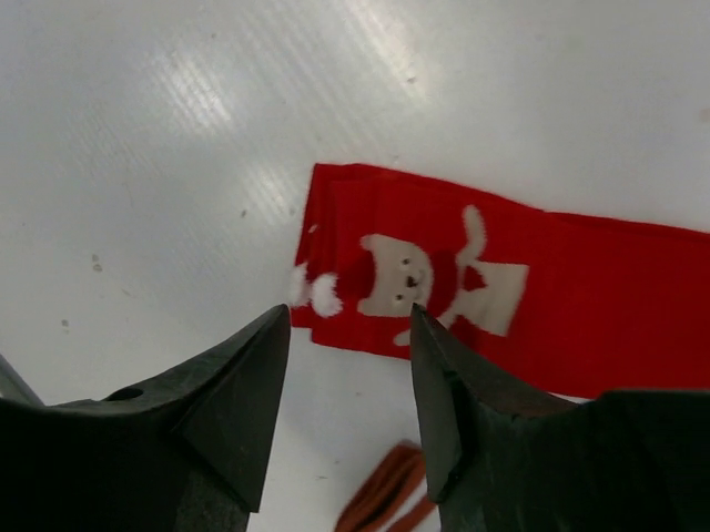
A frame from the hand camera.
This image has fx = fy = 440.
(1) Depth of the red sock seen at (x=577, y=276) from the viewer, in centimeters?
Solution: 19.5 centimeters
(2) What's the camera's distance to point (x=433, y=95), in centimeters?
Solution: 19.0 centimeters
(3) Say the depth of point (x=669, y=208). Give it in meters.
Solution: 0.192 meters
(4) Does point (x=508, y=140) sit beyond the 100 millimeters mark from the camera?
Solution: yes
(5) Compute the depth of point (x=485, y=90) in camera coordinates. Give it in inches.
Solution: 7.4 inches
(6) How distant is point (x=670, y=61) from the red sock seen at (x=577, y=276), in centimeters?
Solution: 9.6 centimeters
